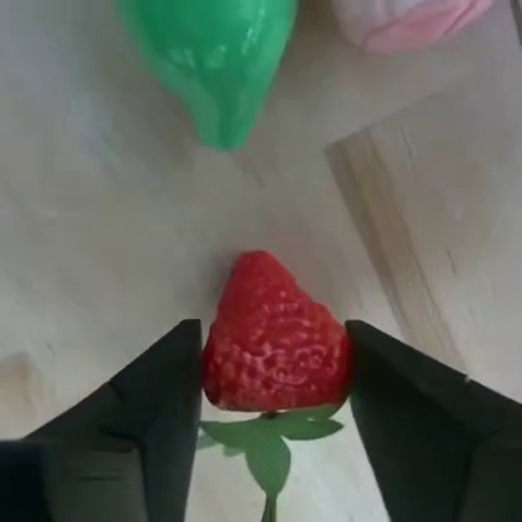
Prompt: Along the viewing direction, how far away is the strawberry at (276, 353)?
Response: ~3.4 in

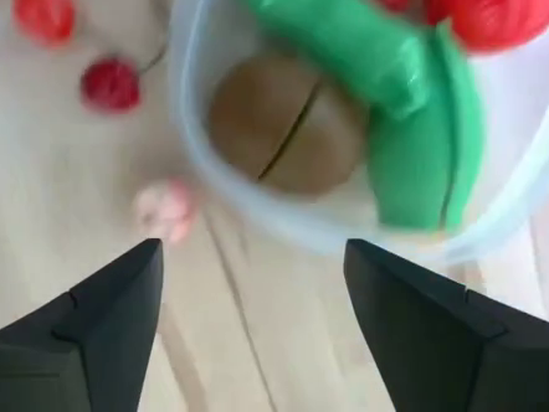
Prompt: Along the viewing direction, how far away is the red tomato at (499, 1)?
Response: ~6.0 in

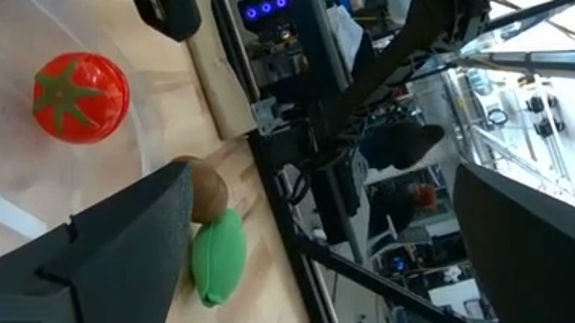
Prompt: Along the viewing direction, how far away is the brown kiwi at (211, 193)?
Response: ~15.8 in

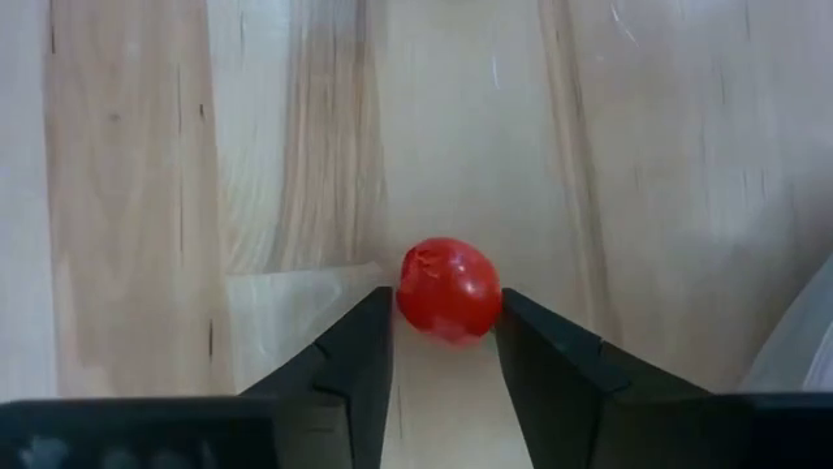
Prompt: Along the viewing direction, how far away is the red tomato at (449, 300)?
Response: ~3.6 in

